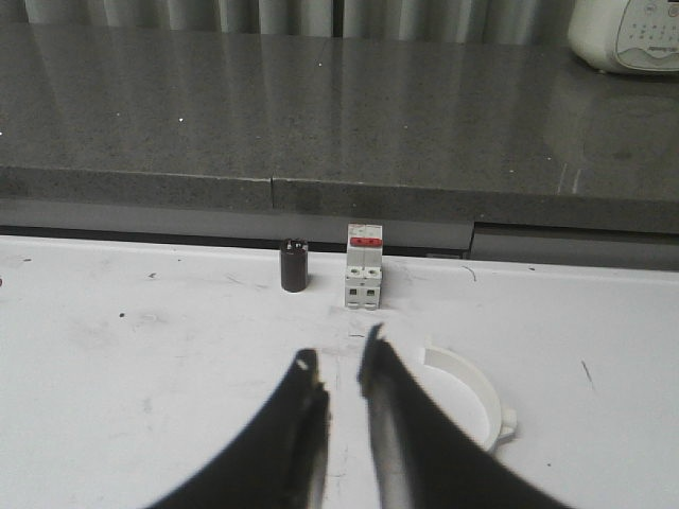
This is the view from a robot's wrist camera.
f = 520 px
The 3D distance between point 137,35 and point 352,162 comes to 26.9in.
Going straight from point 30,95 to point 449,40 covers 31.7in.
The camera sees point 210,489 at a depth of 2.6in.
A straight line from point 210,489 to point 238,187 would be 20.4in long.
The distance from the camera to point 137,35 comes out to 41.0in.
Looking through the camera, point 651,292 is about 22.5in away.
Point 30,95 is at a depth of 29.3in.
